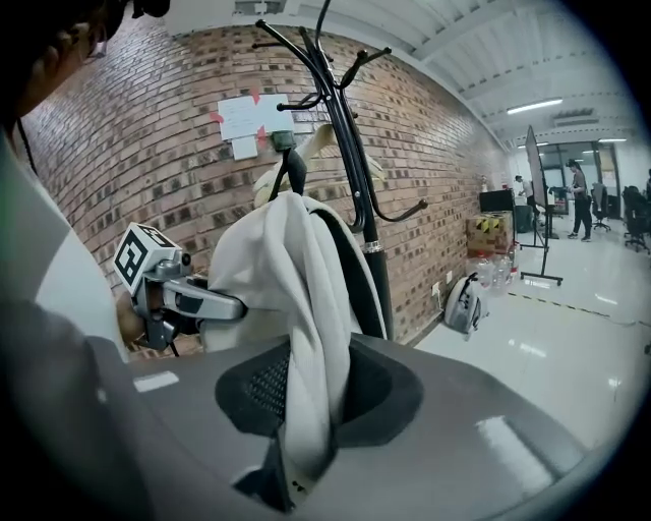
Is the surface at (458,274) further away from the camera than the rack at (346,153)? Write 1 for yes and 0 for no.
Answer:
1
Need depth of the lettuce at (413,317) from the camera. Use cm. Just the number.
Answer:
no lettuce in view
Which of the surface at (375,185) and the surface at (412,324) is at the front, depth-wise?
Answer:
surface at (375,185)
